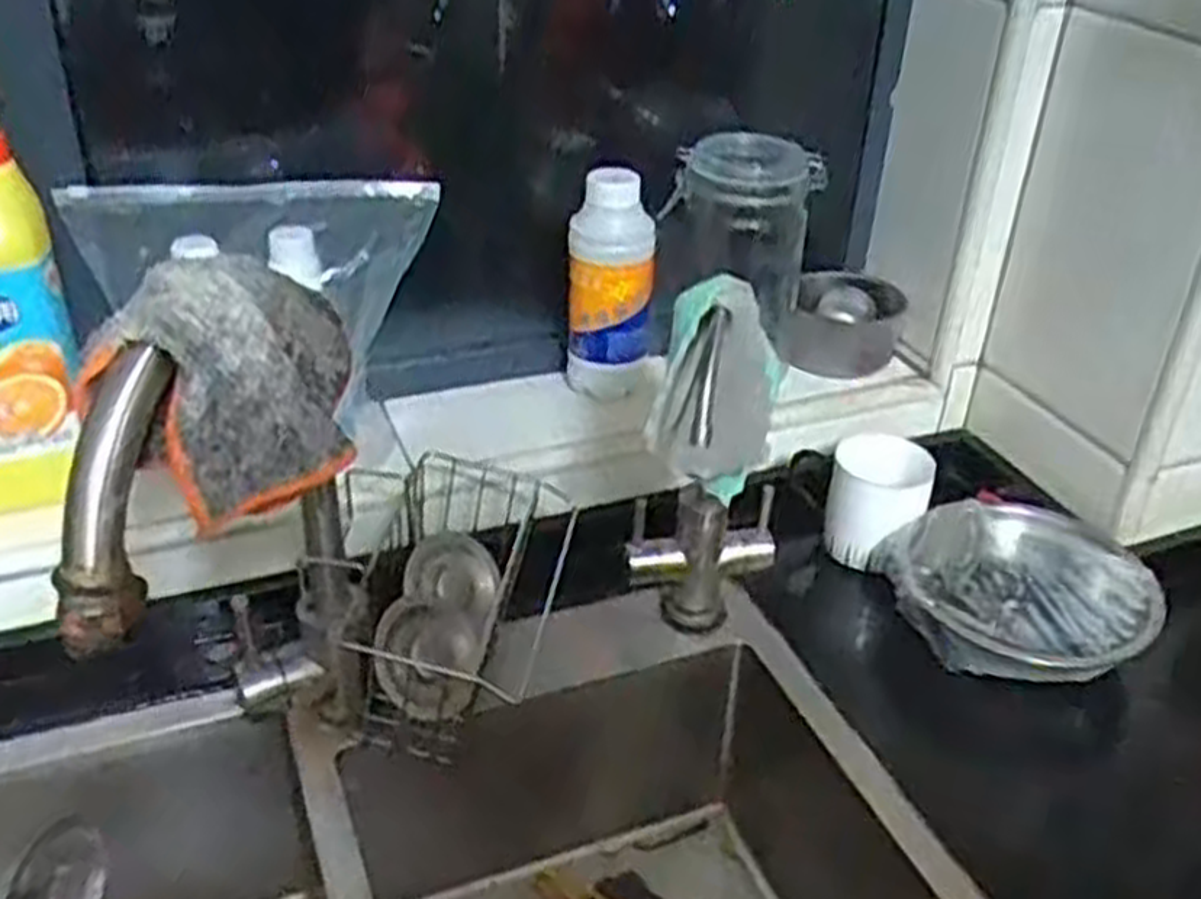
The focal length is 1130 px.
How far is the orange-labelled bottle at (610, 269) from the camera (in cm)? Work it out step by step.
Edge pixels: (613, 167), (610, 397)
True span ≈ 18.8 cm
Span in the image = √((613 − 610)² + (397 − 167)²) = 230 px
Depth = focal length × true span / span in the image = 1130 × 18.8 / 230 = 92.4 cm
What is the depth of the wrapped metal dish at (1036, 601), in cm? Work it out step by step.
Edge pixels: (868, 570), (1167, 607)
True span ≈ 22.5 cm
Span in the image = √((1167 − 868)² + (607 − 570)²) = 301 px
Depth = focal length × true span / span in the image = 1130 × 22.5 / 301 = 84.5 cm
